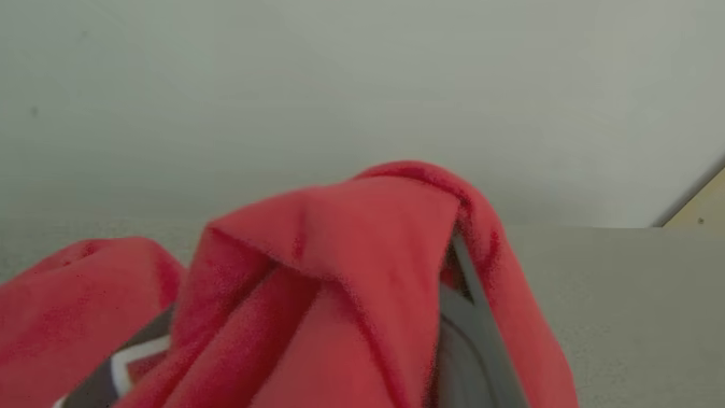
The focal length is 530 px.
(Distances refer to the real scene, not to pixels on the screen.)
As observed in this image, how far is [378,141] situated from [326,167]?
0.221 ft

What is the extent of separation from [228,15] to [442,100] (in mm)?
247

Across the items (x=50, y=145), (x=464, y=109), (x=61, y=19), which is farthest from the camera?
(x=464, y=109)

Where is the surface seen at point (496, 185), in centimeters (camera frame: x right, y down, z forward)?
(18.6, -2.5, 71.7)

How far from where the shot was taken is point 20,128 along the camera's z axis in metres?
0.49

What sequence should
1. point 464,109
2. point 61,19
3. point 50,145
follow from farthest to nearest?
point 464,109
point 50,145
point 61,19

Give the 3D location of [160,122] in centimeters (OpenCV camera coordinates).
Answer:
(-19.3, -7.9, 52.5)

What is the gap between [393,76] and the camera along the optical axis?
0.55m

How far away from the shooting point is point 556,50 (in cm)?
57.2

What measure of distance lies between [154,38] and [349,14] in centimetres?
17.0

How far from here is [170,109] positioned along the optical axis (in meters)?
0.52

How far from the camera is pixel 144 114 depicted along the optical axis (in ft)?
1.69

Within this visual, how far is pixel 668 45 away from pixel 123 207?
2.175 ft

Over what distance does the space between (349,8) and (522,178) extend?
1.217 ft

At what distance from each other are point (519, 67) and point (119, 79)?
0.40 m

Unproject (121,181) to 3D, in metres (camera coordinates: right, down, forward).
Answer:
(-0.247, -0.024, 0.566)

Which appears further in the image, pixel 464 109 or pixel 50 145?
pixel 464 109

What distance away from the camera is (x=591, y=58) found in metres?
0.59

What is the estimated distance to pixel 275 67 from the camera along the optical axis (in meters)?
0.51

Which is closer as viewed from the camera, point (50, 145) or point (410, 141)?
point (50, 145)

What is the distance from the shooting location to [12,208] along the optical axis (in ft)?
1.81

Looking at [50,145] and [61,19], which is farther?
[50,145]

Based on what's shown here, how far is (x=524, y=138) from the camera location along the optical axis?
66.5 cm
